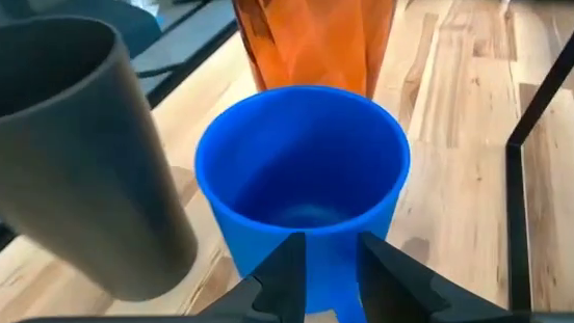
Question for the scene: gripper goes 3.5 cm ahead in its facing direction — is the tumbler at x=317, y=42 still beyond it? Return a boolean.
true
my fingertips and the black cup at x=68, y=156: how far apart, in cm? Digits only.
9.3
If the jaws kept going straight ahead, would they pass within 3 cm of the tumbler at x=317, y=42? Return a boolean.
false
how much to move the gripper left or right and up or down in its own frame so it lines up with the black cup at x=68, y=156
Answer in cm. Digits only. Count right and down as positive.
(-8.8, -2.7)
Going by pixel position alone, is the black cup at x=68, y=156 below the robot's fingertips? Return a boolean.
false
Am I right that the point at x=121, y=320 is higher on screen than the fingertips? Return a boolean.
false
